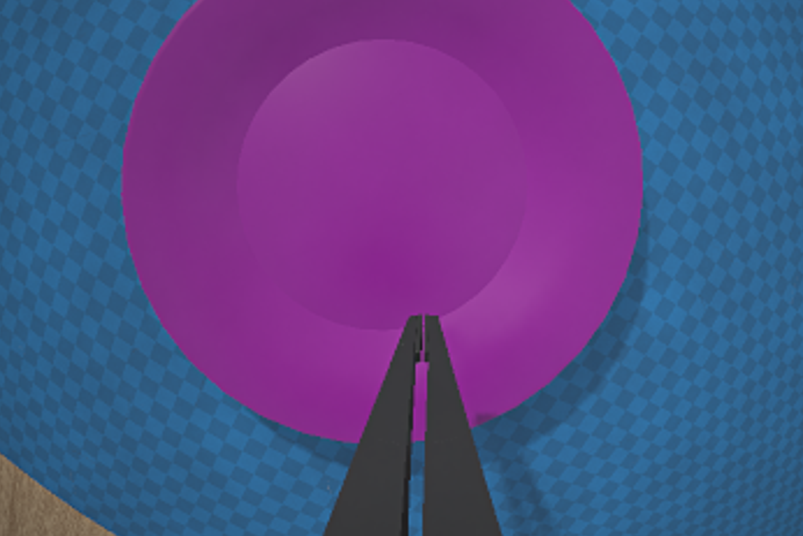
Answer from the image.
tool tip to the surface at [219, 435] (centimetres): 14.7
the plate at [381, 175] alignment move from the gripper's centerline (centimetres): left by 2.0, up by 2.7
tool tip to the surface at [66, 437] (centimetres): 23.9
the plate at [381, 175] distance along gripper axis (centimetres): 6.9
